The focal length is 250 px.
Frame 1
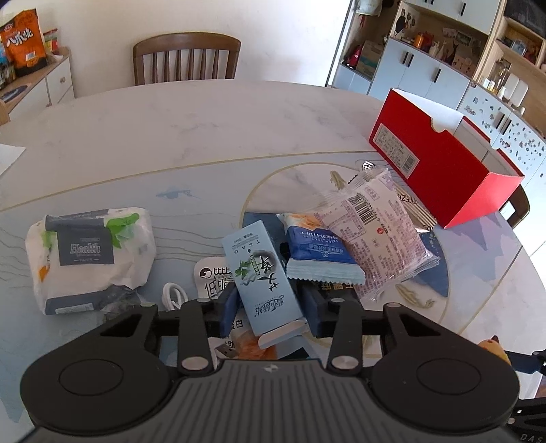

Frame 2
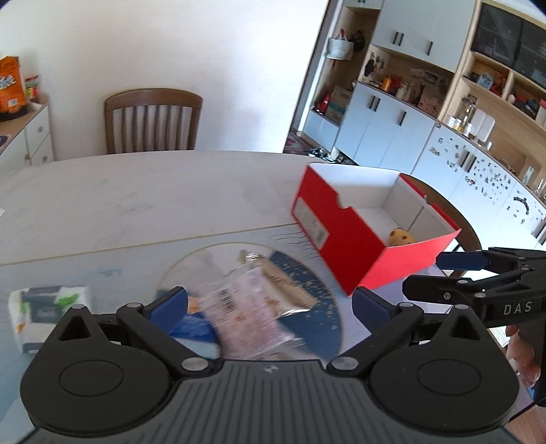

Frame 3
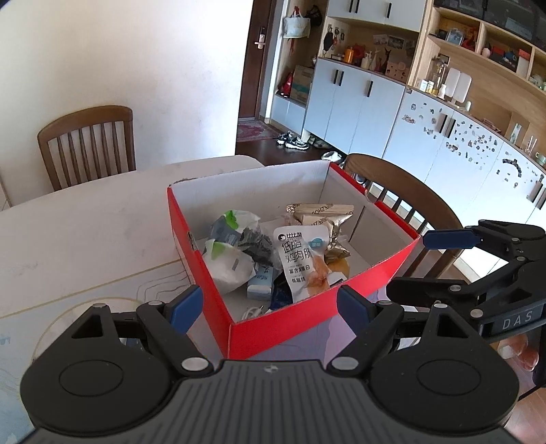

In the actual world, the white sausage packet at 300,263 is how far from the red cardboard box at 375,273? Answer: Roughly 9.1 centimetres.
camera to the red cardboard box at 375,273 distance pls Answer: Close to 28.0 centimetres.
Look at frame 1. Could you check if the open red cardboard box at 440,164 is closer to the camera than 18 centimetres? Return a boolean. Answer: False
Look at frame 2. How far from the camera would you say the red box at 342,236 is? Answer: The camera is 37.0 centimetres from the red box at 342,236.
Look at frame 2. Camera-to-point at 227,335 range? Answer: The camera is 23.0 centimetres from the point at 227,335.
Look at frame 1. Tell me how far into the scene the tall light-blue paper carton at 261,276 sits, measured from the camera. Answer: Looks like 15.1 centimetres.
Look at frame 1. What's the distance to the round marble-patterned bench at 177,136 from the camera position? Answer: I'd say 31.5 centimetres.
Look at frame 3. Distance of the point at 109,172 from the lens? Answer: I'd say 100.0 centimetres.
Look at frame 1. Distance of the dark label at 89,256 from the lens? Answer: Looks like 14.8 centimetres.
